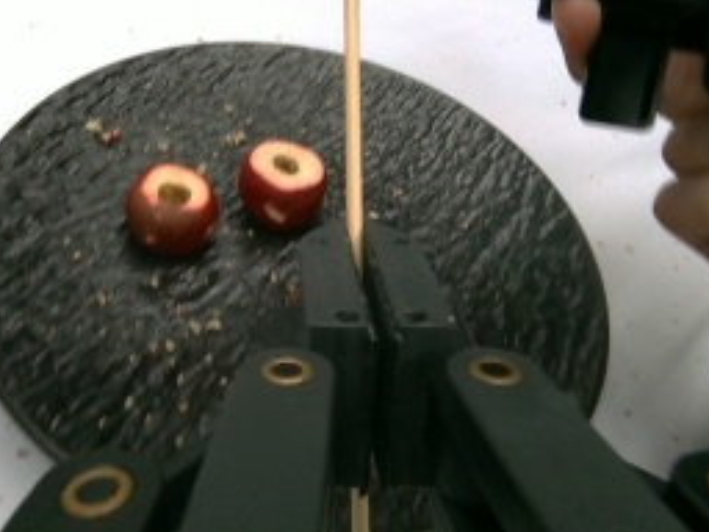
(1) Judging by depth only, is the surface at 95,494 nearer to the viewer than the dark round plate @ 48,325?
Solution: yes
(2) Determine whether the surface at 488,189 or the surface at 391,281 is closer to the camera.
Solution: surface at 391,281
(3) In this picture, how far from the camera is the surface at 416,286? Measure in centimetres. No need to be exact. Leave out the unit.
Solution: 9
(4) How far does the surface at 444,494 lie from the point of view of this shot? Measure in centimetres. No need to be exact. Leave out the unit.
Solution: 8
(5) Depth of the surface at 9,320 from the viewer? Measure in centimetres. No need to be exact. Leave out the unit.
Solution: 15
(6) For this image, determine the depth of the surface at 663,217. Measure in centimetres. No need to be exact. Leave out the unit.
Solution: 15
